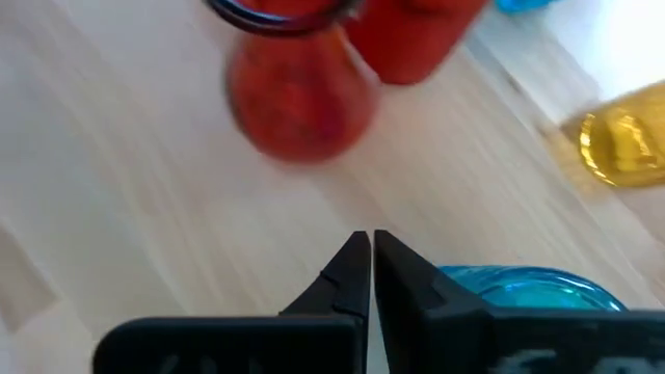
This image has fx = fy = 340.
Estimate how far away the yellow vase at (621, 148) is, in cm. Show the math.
Real span ≈ 5.4 cm
Endpoints: (621, 98), (621, 185)
Apparent span = 185 - 98 = 87 px
Depth = focal length * real span / apparent span = 340 * 5.4 / 87 = 21.1 cm
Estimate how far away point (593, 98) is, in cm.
23.3
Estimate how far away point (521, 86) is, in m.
0.23
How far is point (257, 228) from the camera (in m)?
0.17
